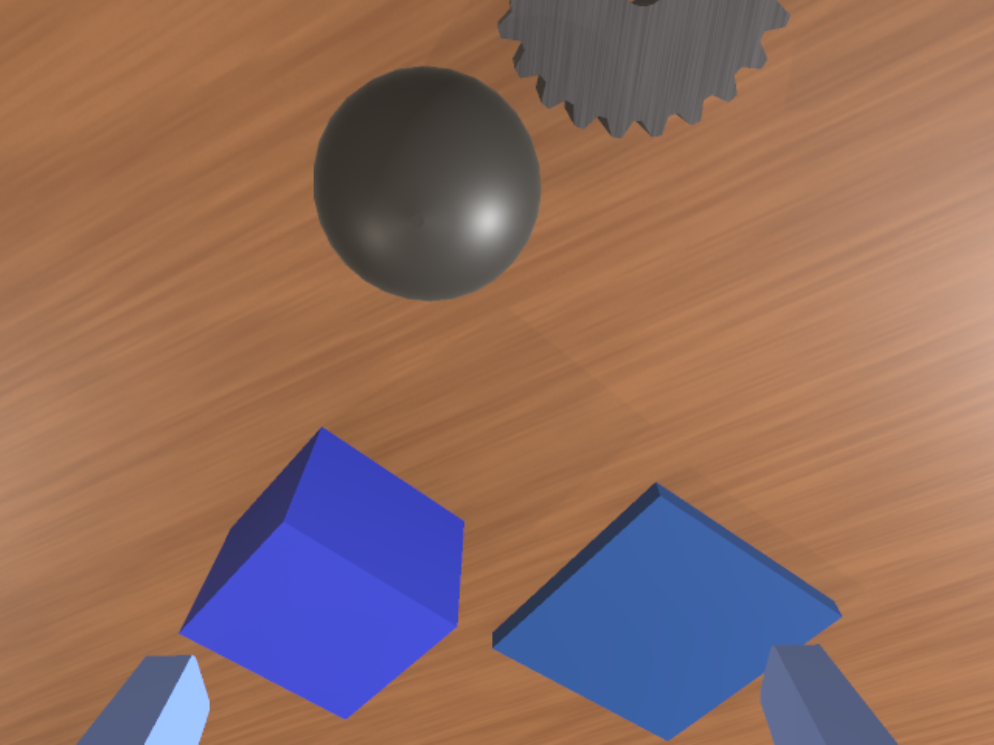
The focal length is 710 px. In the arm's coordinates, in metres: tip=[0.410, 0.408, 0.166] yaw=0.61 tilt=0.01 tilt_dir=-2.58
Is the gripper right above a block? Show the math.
Block: at (333, 579)
Going straight down, the gripper lands at: (490, 402)
Error right in the image ≈ -0.035 m
Error up in the image ≈ -0.024 m
Image right, in the arm's axes = (cos(yaw), sin(yaw)) = (cos(0.61), sin(0.61)) = (0.820, 0.573)
Image up, in the arm's axes = (-sin(yaw), cos(yaw)) = (-0.573, 0.820)
Move = error right × image right + error up × image up = -0.035 × (0.820, 0.573) + (-0.024) × (-0.573, 0.820) = (-0.015, -0.040) m
Target = tip + move = (0.410, 0.408) + (-0.015, -0.040) = (0.395, 0.368) m
Distance to move = √((-0.015)² + (-0.040)²) = 0.043 m
Lined up (within 0.02 m)? 0.043 ≥ 0.02, so no
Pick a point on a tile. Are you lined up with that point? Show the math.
Tile: at (662, 616)
Going straight down, the gripper lands at: (490, 402)
Error right in the image ≈ 0.051 m
Error up in the image ≈ -0.071 m
Image right, in the arm's axes = (cos(yaw), sin(yaw)) = (cos(0.61), sin(0.61)) = (0.820, 0.573)
Image up, in the arm's axes = (-sin(yaw), cos(yaw)) = (-0.573, 0.820)
Move = error right × image right + error up × image up = 0.051 × (0.820, 0.573) + (-0.071) × (-0.573, 0.820) = (0.083, -0.029) m
Target = tip + move = (0.410, 0.408) + (0.083, -0.029) = (0.493, 0.379) m
Distance to move = √(0.083² + (-0.029)²) = 0.088 m
Lined up (within 0.02 m)? 0.088 ≥ 0.02, so no
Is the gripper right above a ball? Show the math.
Ball: at (426, 183)
Going straight down, the gripper lands at: (490, 402)
Error right in the image ≈ -0.008 m
Error up in the image ≈ 0.067 m
Image right, in the arm's axes = (cos(yaw), sin(yaw)) = (cos(0.61), sin(0.61)) = (0.820, 0.573)
Image up, in the arm's axes = (-sin(yaw), cos(yaw)) = (-0.573, 0.820)
Move = error right × image right + error up × image up = -0.008 × (0.820, 0.573) + 0.067 × (-0.573, 0.820) = (-0.045, 0.050) m
Target = tip + move = (0.410, 0.408) + (-0.045, 0.050) = (0.365, 0.458) m
Distance to move = √((-0.045)² + 0.050²) = 0.067 m
Lined up (within 0.02 m)? 0.067 ≥ 0.02, so no
